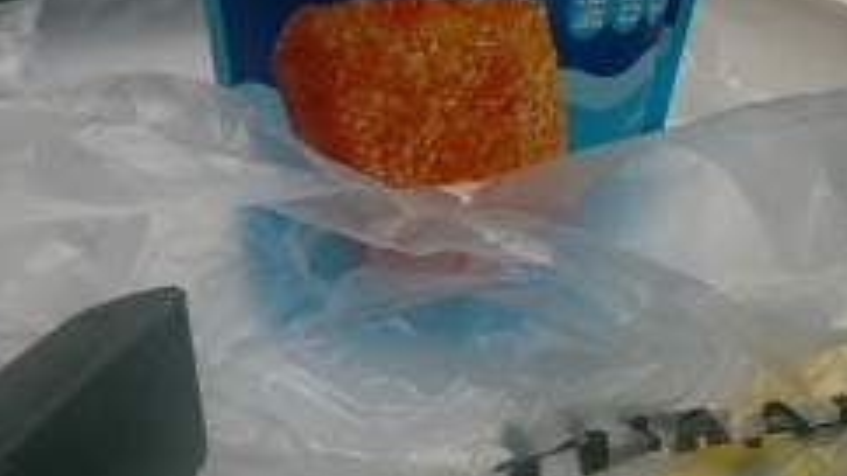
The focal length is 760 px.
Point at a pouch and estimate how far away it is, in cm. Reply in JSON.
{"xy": [446, 22], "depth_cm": 19.0}
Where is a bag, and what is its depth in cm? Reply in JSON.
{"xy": [446, 351], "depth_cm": 16.3}
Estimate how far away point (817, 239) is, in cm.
19.9
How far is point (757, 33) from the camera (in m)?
0.35
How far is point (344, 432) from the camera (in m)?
0.16
